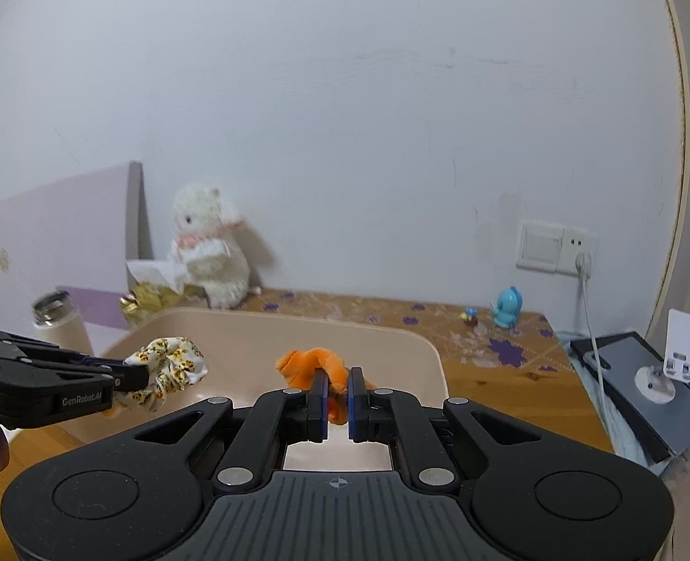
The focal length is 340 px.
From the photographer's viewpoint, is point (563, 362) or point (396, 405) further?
point (563, 362)

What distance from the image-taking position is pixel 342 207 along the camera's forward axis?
0.574 meters

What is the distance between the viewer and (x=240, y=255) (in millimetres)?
587

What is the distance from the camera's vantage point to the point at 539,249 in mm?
529

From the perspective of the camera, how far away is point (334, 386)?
122 millimetres

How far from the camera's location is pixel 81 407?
0.374 feet

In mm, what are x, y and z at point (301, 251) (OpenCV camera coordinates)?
(-80, -54, 619)

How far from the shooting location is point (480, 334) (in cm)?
49.9

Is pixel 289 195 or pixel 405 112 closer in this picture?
pixel 405 112

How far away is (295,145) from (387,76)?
194mm

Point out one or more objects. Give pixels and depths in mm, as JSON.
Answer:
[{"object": "orange plush toy", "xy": [315, 366], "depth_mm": 131}]

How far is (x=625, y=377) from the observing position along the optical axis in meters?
0.409

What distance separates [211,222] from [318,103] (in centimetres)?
26.5

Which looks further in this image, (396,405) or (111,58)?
(111,58)

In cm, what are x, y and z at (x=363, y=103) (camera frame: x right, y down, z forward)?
(3.1, -28.9, 50.1)

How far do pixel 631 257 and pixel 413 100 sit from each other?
510mm

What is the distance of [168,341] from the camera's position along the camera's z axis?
0.719 feet

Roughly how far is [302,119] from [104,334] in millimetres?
645
